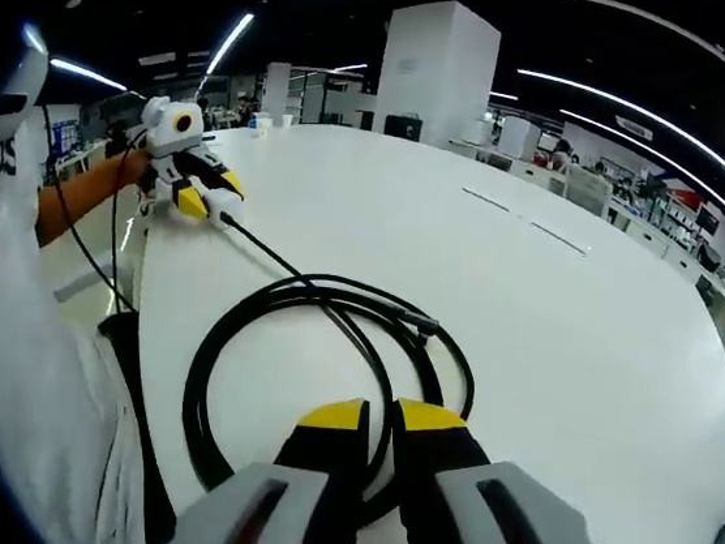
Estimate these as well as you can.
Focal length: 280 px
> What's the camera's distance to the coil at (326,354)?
16.1 centimeters
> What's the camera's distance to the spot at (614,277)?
31.4 centimeters
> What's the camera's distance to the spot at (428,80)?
258.6 centimeters
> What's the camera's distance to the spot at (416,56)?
256.8 centimeters
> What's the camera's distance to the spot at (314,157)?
68.7 centimeters
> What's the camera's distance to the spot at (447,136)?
292.8 centimeters
